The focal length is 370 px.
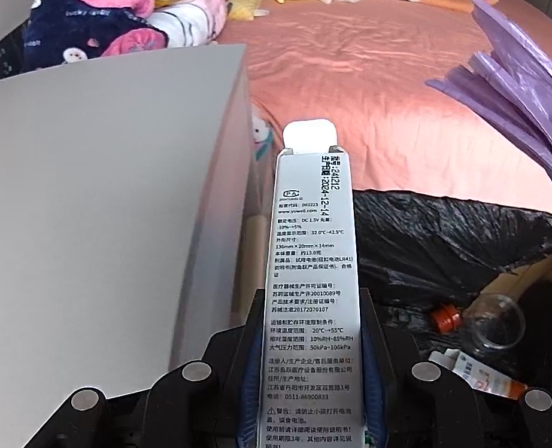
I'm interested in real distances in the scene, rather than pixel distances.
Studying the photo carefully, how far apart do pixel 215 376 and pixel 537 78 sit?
0.15m

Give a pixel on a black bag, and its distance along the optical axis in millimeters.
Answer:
(456, 252), 374 millimeters

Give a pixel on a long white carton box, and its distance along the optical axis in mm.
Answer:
(312, 335), 95 mm

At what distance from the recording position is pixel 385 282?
1.419 ft

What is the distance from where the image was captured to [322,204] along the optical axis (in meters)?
0.12

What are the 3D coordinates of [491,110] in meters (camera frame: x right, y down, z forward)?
(0.078, -0.042, 0.114)

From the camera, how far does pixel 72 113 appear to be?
1.132 ft

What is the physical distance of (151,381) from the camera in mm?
181

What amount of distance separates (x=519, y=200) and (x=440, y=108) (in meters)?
0.39

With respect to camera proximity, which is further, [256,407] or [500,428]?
[256,407]

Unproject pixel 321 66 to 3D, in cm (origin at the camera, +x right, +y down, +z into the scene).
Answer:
(11.5, -42.2, 92.2)

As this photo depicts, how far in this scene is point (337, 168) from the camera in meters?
0.13

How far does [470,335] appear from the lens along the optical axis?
0.45 m

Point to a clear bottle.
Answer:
[492,318]

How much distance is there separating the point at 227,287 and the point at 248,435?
0.30 m

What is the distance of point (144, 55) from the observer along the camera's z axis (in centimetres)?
41.5

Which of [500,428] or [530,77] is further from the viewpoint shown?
[530,77]

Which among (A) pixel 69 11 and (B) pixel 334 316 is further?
(A) pixel 69 11

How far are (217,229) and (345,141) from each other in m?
0.61

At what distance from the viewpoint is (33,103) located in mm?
371
